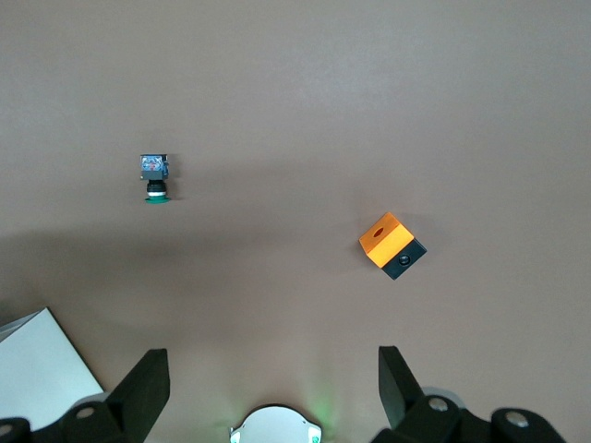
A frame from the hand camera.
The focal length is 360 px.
Input: From where the camera sits, does the surface at (x=446, y=429) lie nearer than the surface at (x=193, y=318)?
[1] No
[2] Yes
Output: 2
Input: Estimate the camera's range to the surface at (x=54, y=140).
[1] 577 millimeters
[2] 859 millimeters
Output: 1
Input: Need depth of the surface at (x=330, y=303) from the camera.
[1] 665 millimeters
[2] 1042 millimeters
[3] 2561 millimeters
[4] 1634 millimeters
Output: 1
Input: Quick sanity check: the surface at (x=223, y=186) more than 360 millimeters out from the camera?
[1] Yes
[2] No
Output: 1
Input: What's the z-distance of the surface at (x=16, y=311) from the camera?
[1] 307 millimeters
[2] 142 millimeters
[3] 663 millimeters
[4] 1432 millimeters
Output: 3
